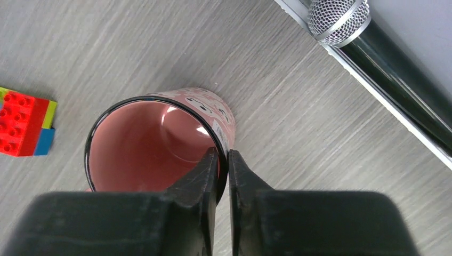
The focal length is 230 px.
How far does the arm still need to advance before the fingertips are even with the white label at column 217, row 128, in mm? 5 mm.
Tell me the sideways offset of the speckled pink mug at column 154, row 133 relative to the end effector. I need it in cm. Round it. Left by 6 cm.
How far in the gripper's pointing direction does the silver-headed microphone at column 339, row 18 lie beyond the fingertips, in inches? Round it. 5 in.
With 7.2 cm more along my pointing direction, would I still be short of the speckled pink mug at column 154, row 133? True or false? False.
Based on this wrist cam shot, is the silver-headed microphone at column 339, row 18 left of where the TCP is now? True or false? False.
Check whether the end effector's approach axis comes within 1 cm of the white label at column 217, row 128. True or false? False.
